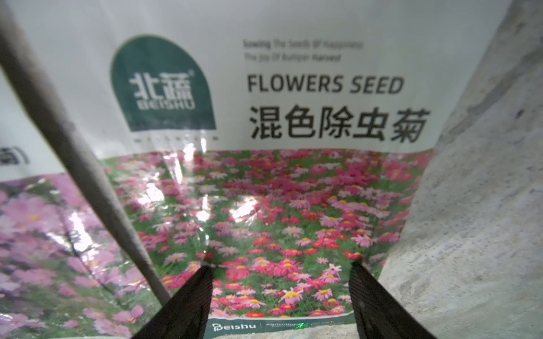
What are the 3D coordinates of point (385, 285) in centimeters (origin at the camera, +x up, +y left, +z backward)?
(-6.8, -6.8, -11.8)

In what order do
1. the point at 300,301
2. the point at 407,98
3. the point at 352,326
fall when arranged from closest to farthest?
1. the point at 407,98
2. the point at 300,301
3. the point at 352,326

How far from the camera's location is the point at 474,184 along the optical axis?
3.12 inches

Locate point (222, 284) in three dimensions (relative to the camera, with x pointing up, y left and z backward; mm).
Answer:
(-58, 28, -101)

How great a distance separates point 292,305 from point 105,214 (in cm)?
10.7

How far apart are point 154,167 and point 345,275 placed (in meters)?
0.103

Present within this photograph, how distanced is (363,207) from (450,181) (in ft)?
0.119

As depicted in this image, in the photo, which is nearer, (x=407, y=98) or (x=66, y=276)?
(x=407, y=98)

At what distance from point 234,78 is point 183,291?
0.078 meters

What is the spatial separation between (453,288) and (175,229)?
0.172 m

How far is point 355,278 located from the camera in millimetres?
94

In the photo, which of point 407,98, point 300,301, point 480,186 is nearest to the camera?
point 407,98

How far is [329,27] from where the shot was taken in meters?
0.050

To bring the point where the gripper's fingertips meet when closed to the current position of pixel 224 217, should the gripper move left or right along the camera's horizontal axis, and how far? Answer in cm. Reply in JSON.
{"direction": "left", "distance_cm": 2.2}

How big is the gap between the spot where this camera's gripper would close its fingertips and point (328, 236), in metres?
0.033

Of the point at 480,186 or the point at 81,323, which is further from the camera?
the point at 81,323

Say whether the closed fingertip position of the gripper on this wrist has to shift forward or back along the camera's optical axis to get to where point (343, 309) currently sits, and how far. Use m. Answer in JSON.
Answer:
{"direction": "forward", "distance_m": 0.029}

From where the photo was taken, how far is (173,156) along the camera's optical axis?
65 millimetres

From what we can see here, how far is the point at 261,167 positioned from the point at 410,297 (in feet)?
0.452

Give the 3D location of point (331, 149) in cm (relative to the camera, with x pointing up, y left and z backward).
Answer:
(0.6, -1.9, -6.7)

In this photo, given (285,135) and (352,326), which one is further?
(352,326)

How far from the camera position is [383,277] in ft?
0.368

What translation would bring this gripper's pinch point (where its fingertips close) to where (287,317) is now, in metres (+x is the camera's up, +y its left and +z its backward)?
(-0.042, -0.007, -0.031)

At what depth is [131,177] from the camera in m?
0.068

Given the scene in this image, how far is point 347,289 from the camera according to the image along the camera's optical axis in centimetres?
10.9

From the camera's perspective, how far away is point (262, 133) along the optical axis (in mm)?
63

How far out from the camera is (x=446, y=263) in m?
0.109
